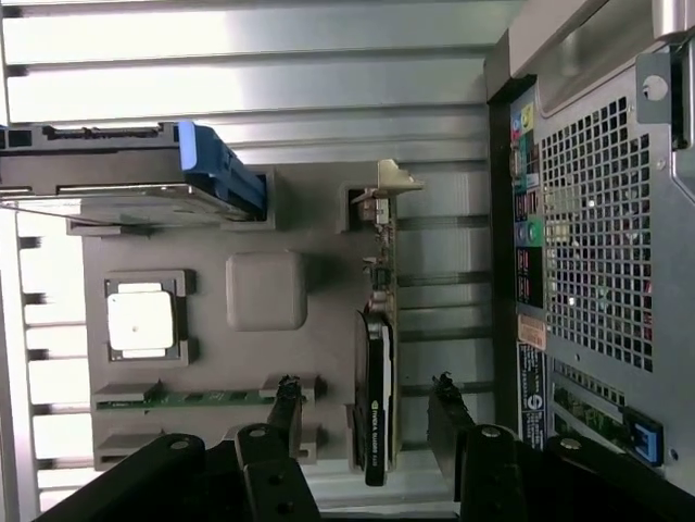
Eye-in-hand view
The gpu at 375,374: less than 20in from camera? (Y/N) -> Y
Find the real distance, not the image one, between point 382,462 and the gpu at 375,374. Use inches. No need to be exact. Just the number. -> 2
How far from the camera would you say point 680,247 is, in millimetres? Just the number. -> 146
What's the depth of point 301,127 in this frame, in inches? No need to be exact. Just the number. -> 12
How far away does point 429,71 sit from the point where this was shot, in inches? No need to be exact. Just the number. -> 12
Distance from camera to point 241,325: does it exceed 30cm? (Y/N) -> N
